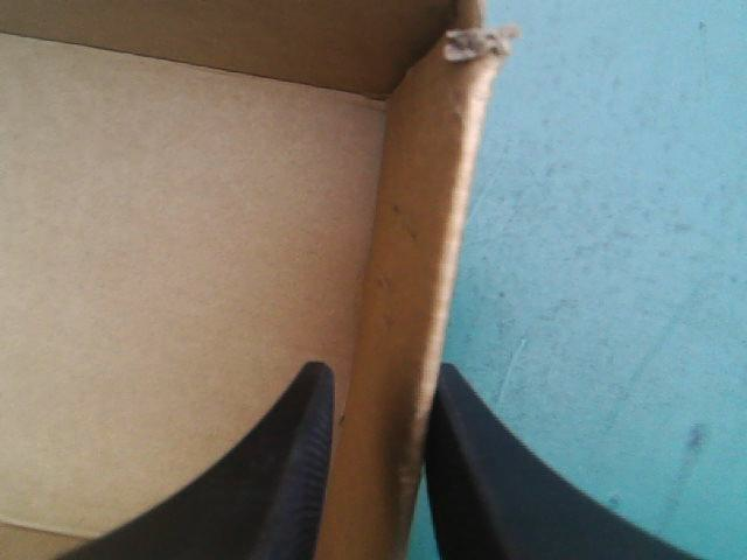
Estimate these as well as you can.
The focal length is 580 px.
the box at <235, 177> left/right of gripper - Left
Tool tip up/down in camera frame to the box at <235, 177> - Up
